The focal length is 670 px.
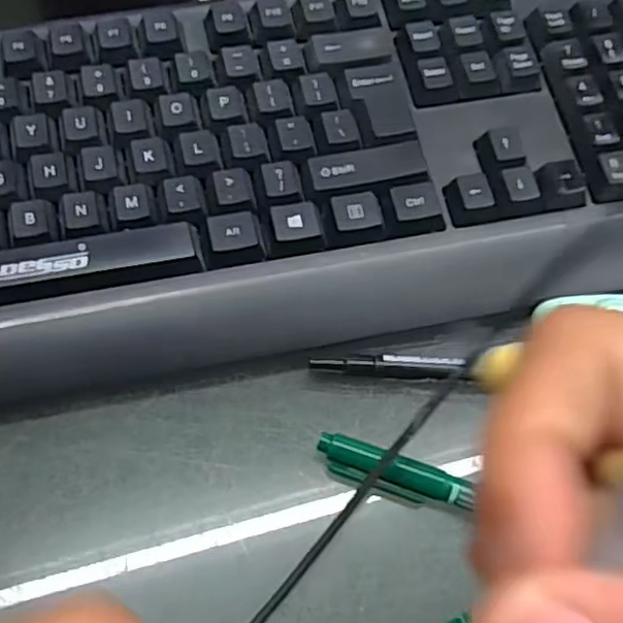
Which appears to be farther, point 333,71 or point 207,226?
point 333,71

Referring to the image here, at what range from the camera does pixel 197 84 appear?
0.285 metres

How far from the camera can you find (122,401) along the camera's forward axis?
10.10 inches

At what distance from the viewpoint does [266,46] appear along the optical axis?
0.968 feet

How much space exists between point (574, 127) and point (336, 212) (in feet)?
0.359

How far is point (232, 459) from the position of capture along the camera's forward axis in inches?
9.64

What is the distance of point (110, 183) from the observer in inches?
10.38

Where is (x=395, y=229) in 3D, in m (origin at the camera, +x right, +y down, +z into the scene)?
(0.032, -0.030, 0.271)

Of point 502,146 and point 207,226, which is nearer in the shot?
point 207,226

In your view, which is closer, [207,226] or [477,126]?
[207,226]

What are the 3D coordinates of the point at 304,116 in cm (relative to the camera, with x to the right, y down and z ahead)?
(-0.4, -7.7, 28.3)

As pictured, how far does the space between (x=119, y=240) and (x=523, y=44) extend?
0.631ft

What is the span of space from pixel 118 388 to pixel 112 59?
0.135m

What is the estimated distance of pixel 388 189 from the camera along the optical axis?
273mm

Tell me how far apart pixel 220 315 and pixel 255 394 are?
1.32 inches

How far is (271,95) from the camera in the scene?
285mm

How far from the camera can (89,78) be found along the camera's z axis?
0.281 m

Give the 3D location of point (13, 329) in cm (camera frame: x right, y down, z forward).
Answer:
(-10.9, 0.8, 24.3)

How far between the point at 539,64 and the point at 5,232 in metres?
0.230

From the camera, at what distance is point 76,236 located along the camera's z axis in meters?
0.253

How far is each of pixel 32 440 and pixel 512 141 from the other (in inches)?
8.78
